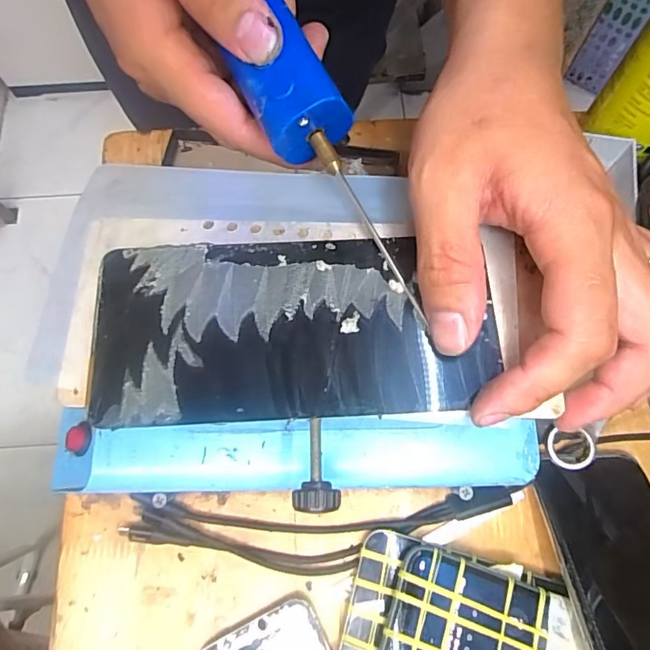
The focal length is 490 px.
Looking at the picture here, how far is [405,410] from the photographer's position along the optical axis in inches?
7.08

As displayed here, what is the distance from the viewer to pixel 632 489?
0.980ft

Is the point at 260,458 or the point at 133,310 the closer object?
the point at 133,310

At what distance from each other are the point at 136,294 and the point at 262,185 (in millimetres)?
73

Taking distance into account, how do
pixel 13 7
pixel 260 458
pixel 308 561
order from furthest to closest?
pixel 13 7, pixel 308 561, pixel 260 458

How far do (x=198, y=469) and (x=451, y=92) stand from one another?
0.627ft

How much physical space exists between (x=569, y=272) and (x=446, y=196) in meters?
0.05

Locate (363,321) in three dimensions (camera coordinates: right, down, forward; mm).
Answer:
(15, -1, 190)

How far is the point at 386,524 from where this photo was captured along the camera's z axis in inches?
11.38

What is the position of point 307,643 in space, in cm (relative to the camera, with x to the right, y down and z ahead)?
(-0.9, 17.3, 26.5)

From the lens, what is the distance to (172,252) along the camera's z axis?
19.8 centimetres

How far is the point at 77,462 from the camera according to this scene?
247mm

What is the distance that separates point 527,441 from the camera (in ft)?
0.75

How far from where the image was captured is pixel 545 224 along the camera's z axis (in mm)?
163

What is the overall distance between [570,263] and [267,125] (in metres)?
0.13

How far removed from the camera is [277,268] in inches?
7.75

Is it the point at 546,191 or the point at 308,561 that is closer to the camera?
the point at 546,191

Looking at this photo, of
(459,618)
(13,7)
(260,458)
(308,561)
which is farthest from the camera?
(13,7)

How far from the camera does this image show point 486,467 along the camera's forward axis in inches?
9.00

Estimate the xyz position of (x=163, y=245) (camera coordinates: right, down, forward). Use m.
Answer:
(-0.066, -0.033, 0.199)

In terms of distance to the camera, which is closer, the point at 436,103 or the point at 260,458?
the point at 436,103

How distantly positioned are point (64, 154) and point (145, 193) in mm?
1166

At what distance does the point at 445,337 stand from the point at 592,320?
1.94 inches
